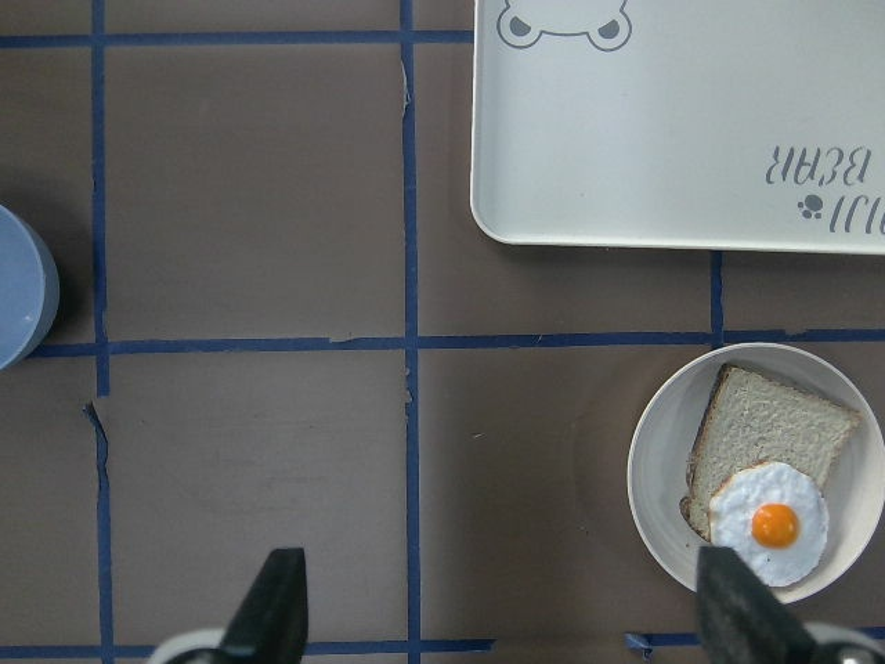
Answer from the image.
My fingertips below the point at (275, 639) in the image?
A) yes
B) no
B
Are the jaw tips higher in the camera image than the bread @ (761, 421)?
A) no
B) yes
A
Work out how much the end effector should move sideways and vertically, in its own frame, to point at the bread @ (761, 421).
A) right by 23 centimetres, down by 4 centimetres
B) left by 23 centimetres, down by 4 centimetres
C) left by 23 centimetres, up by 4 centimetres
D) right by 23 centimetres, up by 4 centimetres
A
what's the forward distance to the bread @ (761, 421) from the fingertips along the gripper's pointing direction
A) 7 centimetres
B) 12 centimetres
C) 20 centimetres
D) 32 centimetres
D
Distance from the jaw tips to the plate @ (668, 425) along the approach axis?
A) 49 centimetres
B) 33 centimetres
B
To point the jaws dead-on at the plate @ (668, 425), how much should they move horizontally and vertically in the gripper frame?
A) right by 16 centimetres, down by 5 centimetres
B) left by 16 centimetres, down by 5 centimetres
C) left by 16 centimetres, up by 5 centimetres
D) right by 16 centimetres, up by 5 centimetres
A
